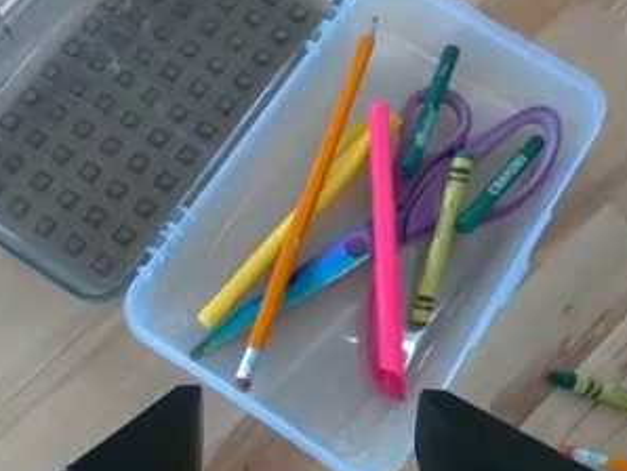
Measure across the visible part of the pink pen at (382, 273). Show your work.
True size ~ 14.0 cm
Edges: (377, 101), (387, 396)
Size in pixels = sqrt((387 - 377)**2 + (396 - 101)**2) = 295 px
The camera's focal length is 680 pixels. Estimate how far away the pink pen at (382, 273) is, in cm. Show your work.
Distance = focal length * true size / size in pixels = 680 * 14.0 / 295 = 32.3 cm
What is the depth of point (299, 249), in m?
0.320
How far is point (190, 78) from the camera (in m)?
0.349
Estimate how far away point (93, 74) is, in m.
0.348
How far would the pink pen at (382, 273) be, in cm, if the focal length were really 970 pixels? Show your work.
Distance = focal length * true size / size in pixels = 970 * 14.0 / 295 = 46.0 cm
